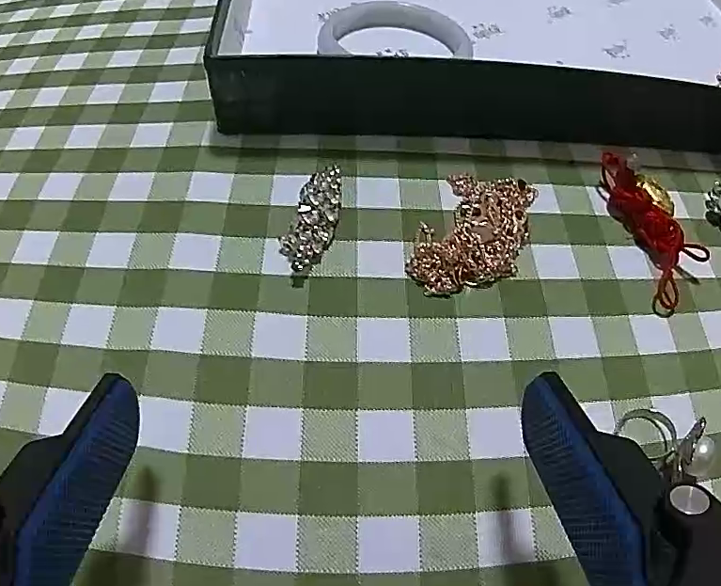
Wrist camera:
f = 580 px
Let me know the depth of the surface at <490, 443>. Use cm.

About 15cm.

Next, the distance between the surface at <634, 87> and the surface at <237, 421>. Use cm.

About 18cm.

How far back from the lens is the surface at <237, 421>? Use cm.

About 15cm.

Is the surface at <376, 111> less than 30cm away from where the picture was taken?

Yes.

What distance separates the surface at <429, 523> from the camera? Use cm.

About 13cm.

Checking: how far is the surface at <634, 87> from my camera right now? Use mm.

About 192mm.

